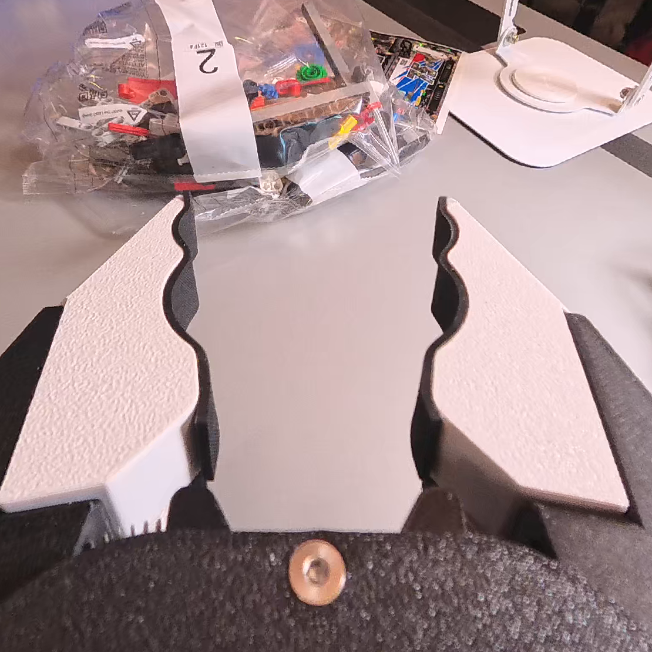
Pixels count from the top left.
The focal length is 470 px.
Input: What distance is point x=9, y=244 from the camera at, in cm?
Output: 27.2 centimeters
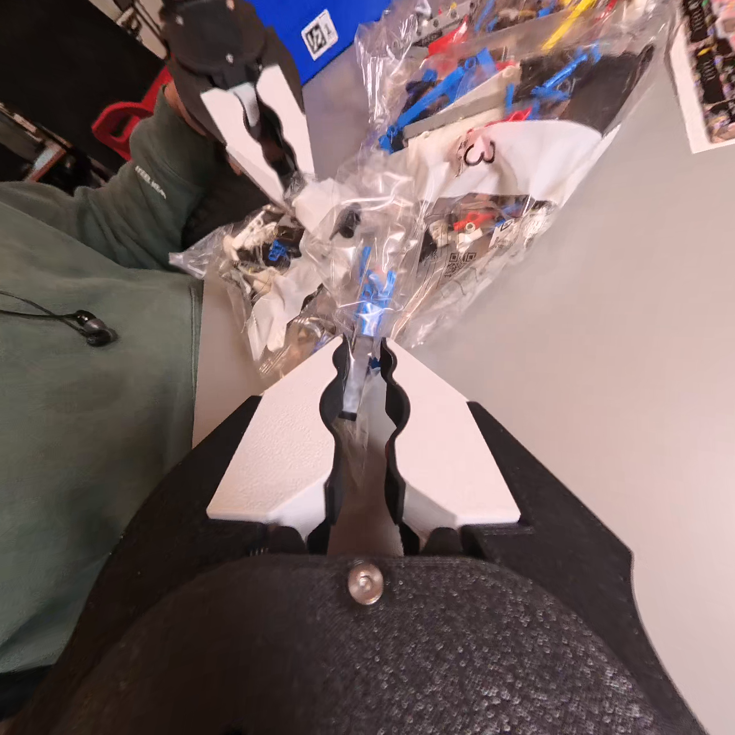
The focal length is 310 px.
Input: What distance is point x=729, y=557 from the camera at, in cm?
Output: 10.4 centimeters
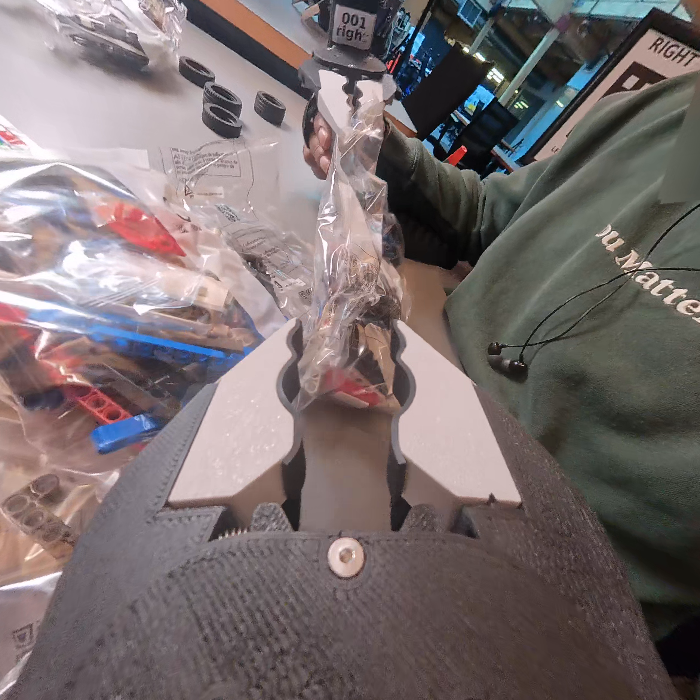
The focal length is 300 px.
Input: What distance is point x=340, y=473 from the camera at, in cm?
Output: 17.9 centimeters
